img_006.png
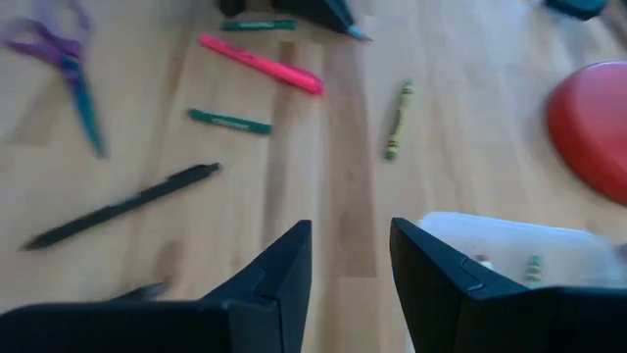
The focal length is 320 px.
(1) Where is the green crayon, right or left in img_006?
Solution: Left.
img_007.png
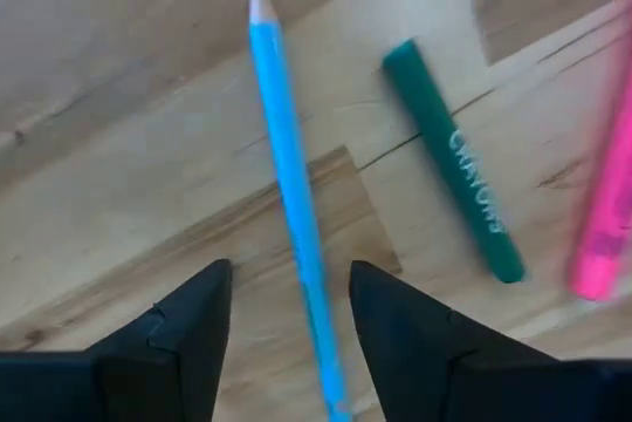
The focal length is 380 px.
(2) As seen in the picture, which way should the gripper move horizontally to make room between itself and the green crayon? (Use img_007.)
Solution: Left.
